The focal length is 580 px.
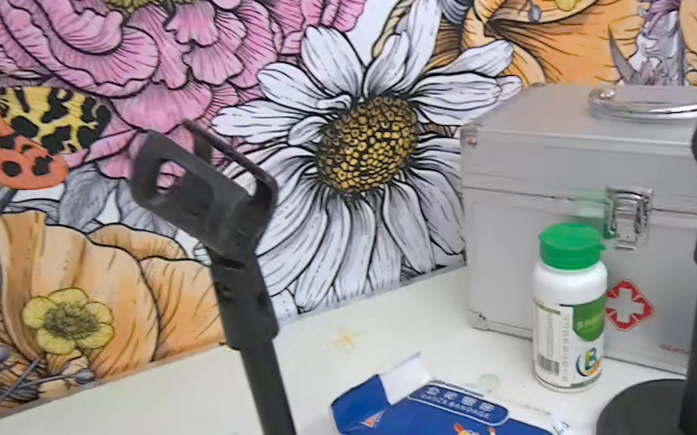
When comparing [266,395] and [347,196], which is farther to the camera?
[347,196]

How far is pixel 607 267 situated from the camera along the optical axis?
39.3 centimetres

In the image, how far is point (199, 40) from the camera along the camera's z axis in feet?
1.622

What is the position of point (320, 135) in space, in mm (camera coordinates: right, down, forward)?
(-19, -65, 543)

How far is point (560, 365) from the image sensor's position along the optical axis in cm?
38.8

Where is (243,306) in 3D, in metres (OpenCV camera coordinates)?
(-0.044, 0.039, 0.272)

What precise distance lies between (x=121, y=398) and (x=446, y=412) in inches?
11.02

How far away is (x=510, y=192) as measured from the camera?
0.425 metres

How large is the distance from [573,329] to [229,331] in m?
0.229

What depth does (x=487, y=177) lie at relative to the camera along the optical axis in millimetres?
432

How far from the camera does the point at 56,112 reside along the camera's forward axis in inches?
18.93

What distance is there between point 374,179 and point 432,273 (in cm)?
12.5

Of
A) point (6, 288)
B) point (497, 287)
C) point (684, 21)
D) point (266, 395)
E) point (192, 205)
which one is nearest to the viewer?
point (192, 205)

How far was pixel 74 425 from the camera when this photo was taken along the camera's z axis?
0.470m

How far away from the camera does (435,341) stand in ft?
1.610

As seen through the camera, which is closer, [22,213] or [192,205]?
[192,205]

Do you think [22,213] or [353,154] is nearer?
[22,213]

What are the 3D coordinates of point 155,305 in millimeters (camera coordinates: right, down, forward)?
(-161, 75, 542)

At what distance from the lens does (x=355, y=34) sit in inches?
20.82

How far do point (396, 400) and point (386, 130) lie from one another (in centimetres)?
26.4

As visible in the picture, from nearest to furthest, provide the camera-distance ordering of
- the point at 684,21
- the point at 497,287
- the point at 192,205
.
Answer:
the point at 192,205 < the point at 497,287 < the point at 684,21

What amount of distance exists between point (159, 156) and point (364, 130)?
322mm

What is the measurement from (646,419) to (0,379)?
50.1cm
